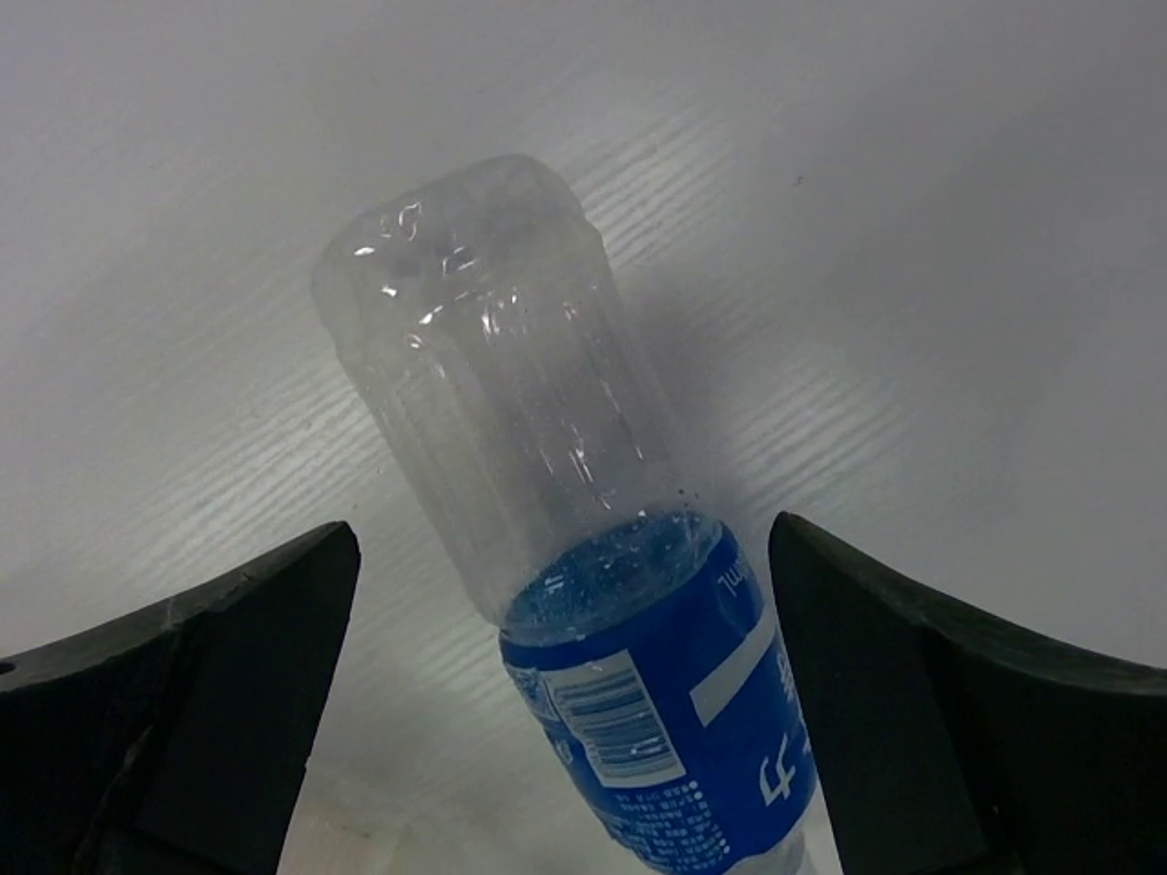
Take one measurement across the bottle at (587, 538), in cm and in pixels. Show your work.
Actual span ~ 7.6 cm
Edge pixels: (468, 593), (708, 483)
Span in pixels = sqrt((708 - 468)**2 + (593 - 483)**2) = 264 px
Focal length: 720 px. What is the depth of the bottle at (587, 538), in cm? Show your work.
Depth = focal length * actual span / span in pixels = 720 * 7.6 / 264 = 20.7 cm
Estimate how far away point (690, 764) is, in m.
0.156
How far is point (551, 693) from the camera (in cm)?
15.7
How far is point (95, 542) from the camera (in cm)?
20.8
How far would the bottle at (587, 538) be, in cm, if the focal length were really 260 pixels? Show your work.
Depth = focal length * actual span / span in pixels = 260 * 7.6 / 264 = 7.5 cm
